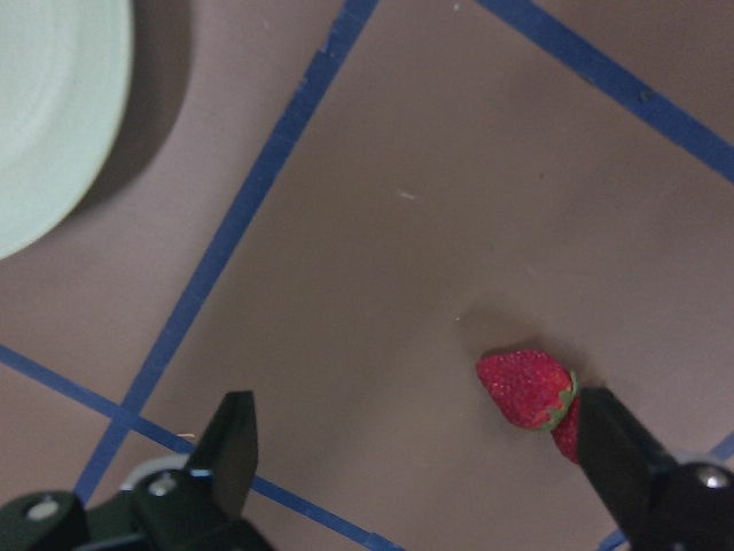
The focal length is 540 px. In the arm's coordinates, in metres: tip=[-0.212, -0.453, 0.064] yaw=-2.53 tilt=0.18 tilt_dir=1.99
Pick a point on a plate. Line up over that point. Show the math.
Plate: at (64, 48)
Where the gripper would land: (412, 304)
Offset right in the image ≈ -0.120 m
Offset up in the image ≈ 0.102 m
Image right, in the arm's axes = (cos(yaw), sin(yaw)) = (cos(-2.53), sin(-2.53)) = (-0.819, -0.574)
Image up, in the arm's axes = (-sin(yaw), cos(yaw)) = (0.574, -0.819)
Move = offset right × image right + offset up × image up = -0.120 × (-0.819, -0.574) + 0.102 × (0.574, -0.819) = (0.157, -0.015) m
Target = tip + move = (-0.212, -0.453) + (0.157, -0.015) = (-0.055, -0.468) m
Distance to move = √(0.157² + (-0.015)²) = 0.158 m
Lined up before moving (within 0.02 m)? 0.158 ≥ 0.02, so no
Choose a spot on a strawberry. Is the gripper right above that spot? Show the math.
Strawberry: at (529, 385)
Where the gripper would land: (412, 304)
Offset right in the image ≈ 0.045 m
Offset up in the image ≈ -0.023 m
Image right, in the arm's axes = (cos(yaw), sin(yaw)) = (cos(-2.53), sin(-2.53)) = (-0.819, -0.574)
Image up, in the arm's axes = (-sin(yaw), cos(yaw)) = (0.574, -0.819)
Move = offset right × image right + offset up × image up = 0.045 × (-0.819, -0.574) + (-0.023) × (0.574, -0.819) = (-0.050, -0.007) m
Target = tip + move = (-0.212, -0.453) + (-0.050, -0.007) = (-0.262, -0.460) m
Distance to move = √((-0.050)² + (-0.007)²) = 0.050 m
Lined up (within 0.02 m)? 0.050 ≥ 0.02, so no
